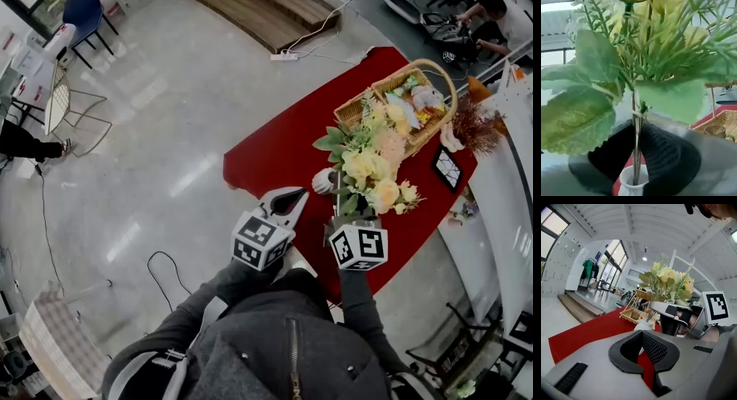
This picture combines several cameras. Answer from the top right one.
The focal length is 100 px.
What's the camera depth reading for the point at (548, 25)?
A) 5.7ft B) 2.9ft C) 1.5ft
A
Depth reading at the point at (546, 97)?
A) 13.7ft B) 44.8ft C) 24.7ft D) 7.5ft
D
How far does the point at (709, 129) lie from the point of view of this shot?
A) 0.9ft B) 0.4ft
A
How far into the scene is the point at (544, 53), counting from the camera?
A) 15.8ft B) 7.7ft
B
